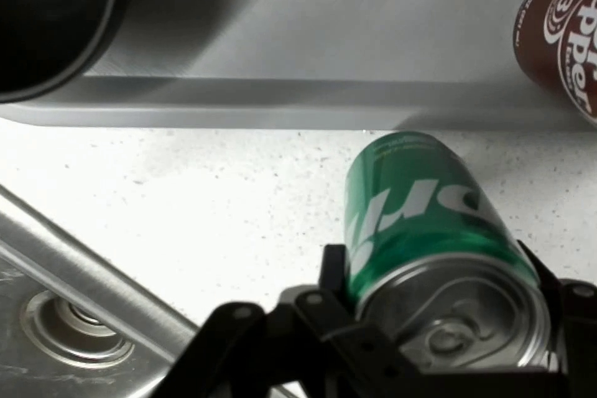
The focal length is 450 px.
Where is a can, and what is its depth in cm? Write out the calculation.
Pixel: (444, 282)
Endpoints: (347, 255), (518, 245)
Size in pixels = √((518 - 347)² + (255 - 245)²) = 171 px
Real size ≈ 5.2 cm
Distance from the camera = focal length · real size / size in pixels = 450 · 5.2 / 171 = 13.7 cm
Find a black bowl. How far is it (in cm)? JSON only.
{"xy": [18, 44], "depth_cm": 18.3}
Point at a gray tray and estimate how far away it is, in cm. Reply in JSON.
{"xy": [292, 64], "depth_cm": 21.7}
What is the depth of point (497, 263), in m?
0.12
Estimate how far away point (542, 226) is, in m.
0.27
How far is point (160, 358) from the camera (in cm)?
33.0
